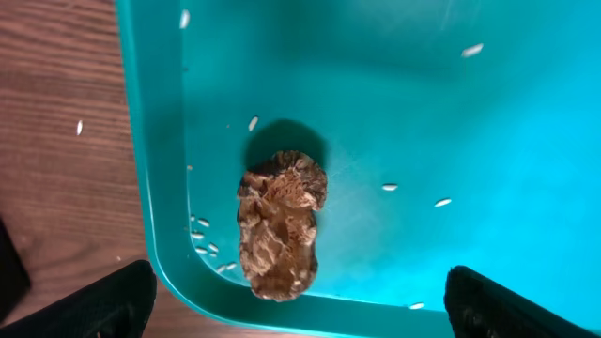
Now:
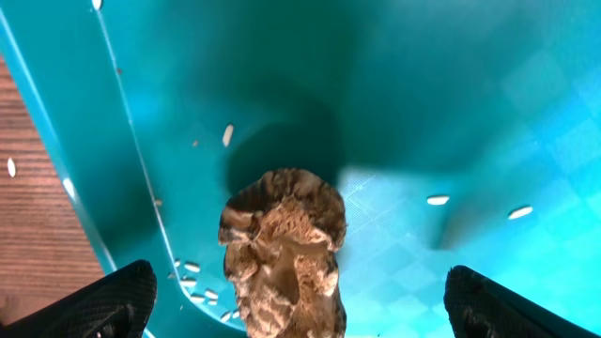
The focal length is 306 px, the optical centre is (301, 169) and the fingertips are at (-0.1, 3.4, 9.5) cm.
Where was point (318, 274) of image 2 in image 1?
[303, 228]
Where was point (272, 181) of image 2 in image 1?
[282, 156]
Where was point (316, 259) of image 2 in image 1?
[302, 218]
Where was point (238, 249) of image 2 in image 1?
[248, 204]
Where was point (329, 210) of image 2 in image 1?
[317, 180]
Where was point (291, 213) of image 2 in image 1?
[290, 182]
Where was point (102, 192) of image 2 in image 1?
[159, 156]
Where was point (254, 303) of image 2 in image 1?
[255, 243]
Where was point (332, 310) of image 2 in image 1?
[309, 256]
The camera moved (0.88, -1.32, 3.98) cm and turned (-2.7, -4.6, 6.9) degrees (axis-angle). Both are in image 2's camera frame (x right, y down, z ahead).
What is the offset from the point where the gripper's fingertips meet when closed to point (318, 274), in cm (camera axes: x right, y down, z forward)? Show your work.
Match in image 1: (303, 228)
Lens distortion: small
With the camera's turn undone = (303, 228) rotated by (2.7, 4.6, -6.9) degrees = (334, 211)
Disparity in y = 211 − 274 = -63 px
Pixels from centre = 211 − 169 = 42 px
Depth = (focal length × move down − pixels from centre × move ahead) ÷ disparity = (306 × (-1.32) − 42 × 3.98) ÷ (-63) = (-403.92 − 167.16) ÷ (-63) = -571.08 ÷ (-63) = 9.1 cm
Right of the camera = (x − centre x) × depth ÷ focal length = (318 − 301) × 9.1 ÷ 306 = 0.5 cm
Down from the camera = (y − centre y) × depth ÷ focal length = (274 − 169) × 9.1 ÷ 306 = 3.1 cm
From the fingertips = (right, down, depth) − fingertips = (0.5, 3.1, 9.1) − (-0.1, 3.4, 9.5) = (0.6, -0.3, -0.4) cm
Would closing now pinch that exact spot? yes
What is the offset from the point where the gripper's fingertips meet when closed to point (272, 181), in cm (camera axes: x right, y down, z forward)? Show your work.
Match in image 1: (282, 156)
Lens distortion: small
With the camera's turn undone = (282, 156) rotated by (2.7, 4.6, -6.9) degrees = (304, 142)
Disparity in y = 142 − 181 = -39 px
Pixels from centre = 142 − 169 = -27 px
Depth = (focal length × move down − pixels from centre × move ahead) ÷ disparity = (306 × (-1.32) − (-27) × 3.98) ÷ (-39) = (-403.92 − (-107.46)) ÷ (-39) = -296.46 ÷ (-39) = 7.6 cm
Right of the camera = (x − centre x) × depth ÷ focal length = (272 − 301) × 7.6 ÷ 306 = -0.7 cm
Down from the camera = (y − centre y) × depth ÷ focal length = (181 − 169) × 7.6 ÷ 306 = 0.3 cm
From the fingertips = (right, down, depth) − fingertips = (-0.7, 0.3, 7.6) − (-0.1, 3.4, 9.5) = (-0.6, -3.1, -1.9) cm
Would closing now pinch that exact spot? no
